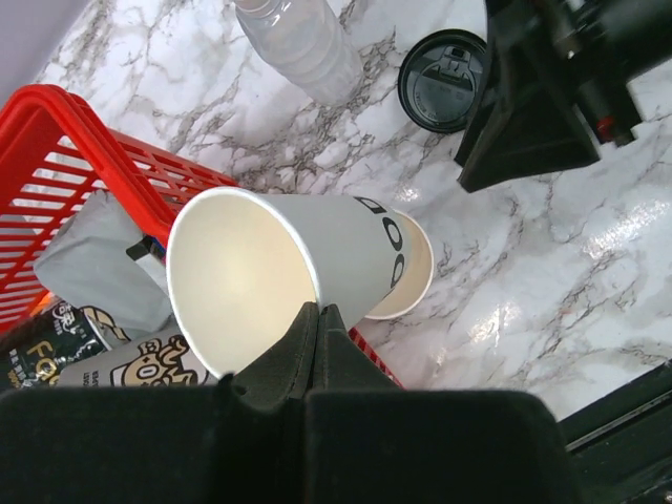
In camera coordinates, pixel (x=266, y=180) has a depth of 0.469 metres.
The vector from pixel (x=452, y=217) to pixel (x=600, y=458) has a length of 0.290 metres.
Taking pixel (x=43, y=106) as the reference, pixel (x=452, y=217) is farther away by 0.175 metres.
Between pixel (x=225, y=264) and pixel (x=608, y=474), the one more in the foreground is pixel (x=225, y=264).
